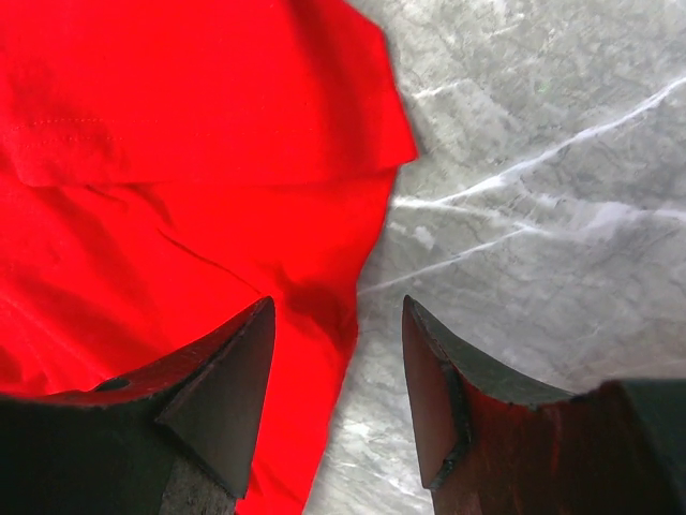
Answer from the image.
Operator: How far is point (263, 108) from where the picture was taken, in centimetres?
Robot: Maybe 12.4 cm.
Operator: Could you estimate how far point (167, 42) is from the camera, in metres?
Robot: The depth is 0.127 m.
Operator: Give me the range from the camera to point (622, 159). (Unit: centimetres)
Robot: Depth: 11.9 cm.
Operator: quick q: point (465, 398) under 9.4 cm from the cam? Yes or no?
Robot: Yes.
